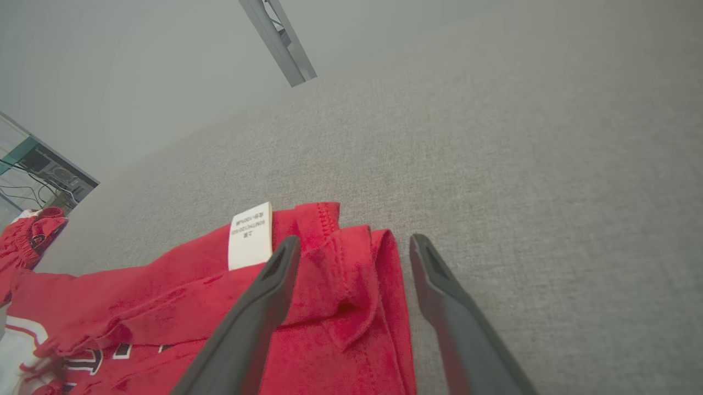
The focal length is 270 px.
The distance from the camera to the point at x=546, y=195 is 125 millimeters.
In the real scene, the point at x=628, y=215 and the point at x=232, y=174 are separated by 279 millimeters, point to point.
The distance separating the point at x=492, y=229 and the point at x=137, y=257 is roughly 292 millimeters.
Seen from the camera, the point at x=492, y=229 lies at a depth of 127 millimeters.
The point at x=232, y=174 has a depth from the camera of 265 millimeters.
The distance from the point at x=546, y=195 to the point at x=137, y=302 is 239 millimeters.
